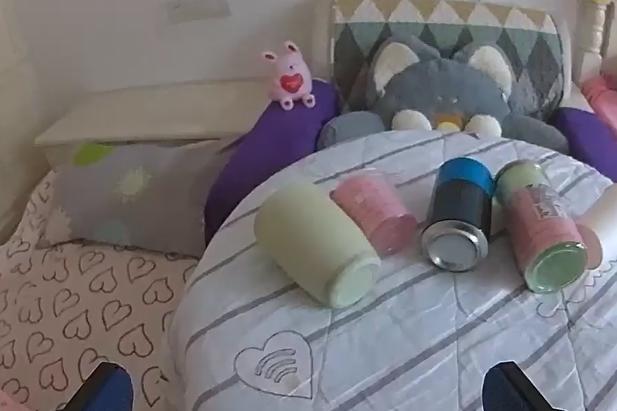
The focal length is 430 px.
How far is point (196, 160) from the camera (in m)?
1.096
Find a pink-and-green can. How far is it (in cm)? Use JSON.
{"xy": [541, 231], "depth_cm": 33.9}
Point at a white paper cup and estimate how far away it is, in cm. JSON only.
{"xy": [611, 224], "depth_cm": 34.3}
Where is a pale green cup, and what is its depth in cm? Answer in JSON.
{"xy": [314, 241], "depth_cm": 34.9}
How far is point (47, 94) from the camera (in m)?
1.680
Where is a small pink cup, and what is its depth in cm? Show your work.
Position in the image: (374, 208)
Endpoints: (349, 176), (407, 245)
Size in the image = √((407 − 349)² + (245 − 176)²) = 90 px
Physical size ≈ 8.9 cm
Depth = focal length × physical size / size in the image = 430 × 8.9 / 90 = 42.5 cm
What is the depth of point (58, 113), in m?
1.747
